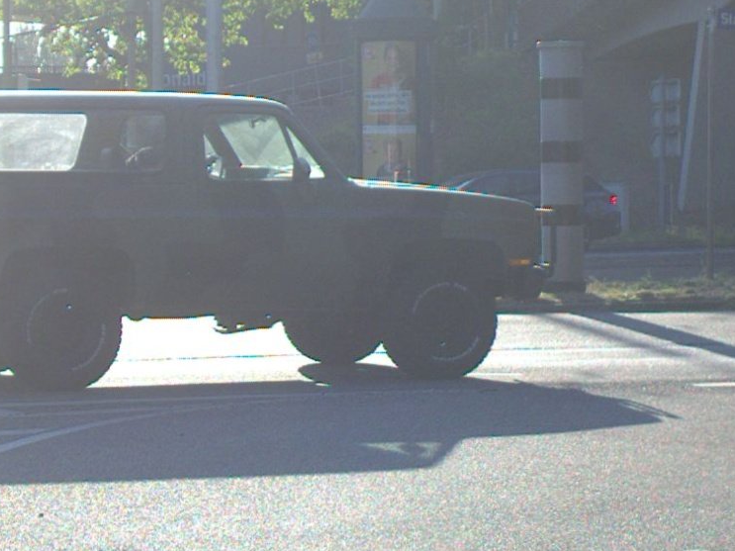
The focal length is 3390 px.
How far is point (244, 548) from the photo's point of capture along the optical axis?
1329cm

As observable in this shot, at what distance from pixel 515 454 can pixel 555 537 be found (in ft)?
12.5

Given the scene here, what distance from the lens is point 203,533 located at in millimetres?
13822

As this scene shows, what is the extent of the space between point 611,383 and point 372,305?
1700mm

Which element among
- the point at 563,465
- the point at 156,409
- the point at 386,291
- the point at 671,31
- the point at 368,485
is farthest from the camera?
the point at 671,31

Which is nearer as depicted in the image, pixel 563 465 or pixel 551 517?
pixel 551 517

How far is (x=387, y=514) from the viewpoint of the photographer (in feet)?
48.5

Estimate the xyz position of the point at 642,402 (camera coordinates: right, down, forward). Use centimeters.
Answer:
(170, 77, 2104)

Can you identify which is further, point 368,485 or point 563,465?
point 563,465

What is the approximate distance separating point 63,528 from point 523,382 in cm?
923

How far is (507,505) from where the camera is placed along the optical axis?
15158 millimetres

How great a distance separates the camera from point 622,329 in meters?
28.6

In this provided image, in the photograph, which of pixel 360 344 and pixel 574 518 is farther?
pixel 360 344

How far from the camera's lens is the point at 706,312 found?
1244 inches

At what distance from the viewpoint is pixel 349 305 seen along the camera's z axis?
22619mm

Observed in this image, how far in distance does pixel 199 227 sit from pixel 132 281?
579 mm

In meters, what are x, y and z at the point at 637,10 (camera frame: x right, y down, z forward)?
(6.24, -6.07, 78.54)

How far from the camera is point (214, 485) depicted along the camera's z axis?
15.8m

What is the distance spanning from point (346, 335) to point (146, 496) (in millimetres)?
9126

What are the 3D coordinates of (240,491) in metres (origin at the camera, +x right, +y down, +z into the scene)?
(-0.58, 0.99, 15.60)

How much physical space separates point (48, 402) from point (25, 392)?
0.89 m

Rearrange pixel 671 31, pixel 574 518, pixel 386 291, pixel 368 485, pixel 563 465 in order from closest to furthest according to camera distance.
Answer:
pixel 574 518, pixel 368 485, pixel 563 465, pixel 386 291, pixel 671 31

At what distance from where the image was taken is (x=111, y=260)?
21.8 meters
